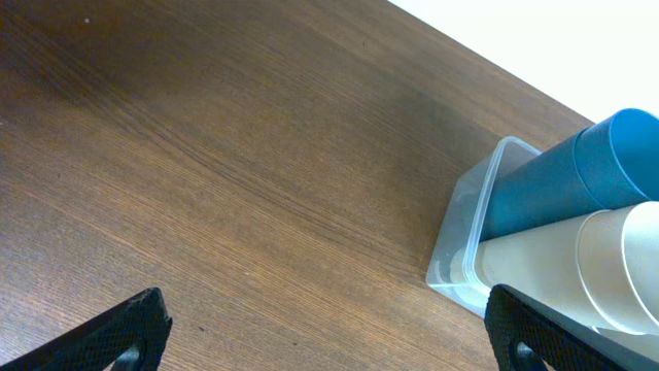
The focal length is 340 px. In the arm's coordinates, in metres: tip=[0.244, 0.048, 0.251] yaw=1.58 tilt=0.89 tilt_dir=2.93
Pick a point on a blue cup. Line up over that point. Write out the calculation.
Blue cup: pixel (593, 174)
Going straight down, the gripper lands at: (257, 320)
Error right in the image ~ 0.242 m
Error up in the image ~ 0.109 m
Image right, in the arm's axes = (cos(yaw), sin(yaw)) = (cos(1.58), sin(1.58)) = (-0.009, 1.000)
Image up, in the arm's axes = (-sin(yaw), cos(yaw)) = (-1.000, -0.009)
Move = error right * image right + error up * image up = 0.242 * (-0.009, 1.000) + 0.109 * (-1.000, -0.009) = (-0.111, 0.241) m
Target = tip + move = (0.244, 0.048) + (-0.111, 0.241) = (0.133, 0.289) m
Length of the move = sqrt((-0.111)**2 + 0.241**2) = 0.265 m
Already lined up (within 0.02 m)? 0.265 >= 0.02, so no
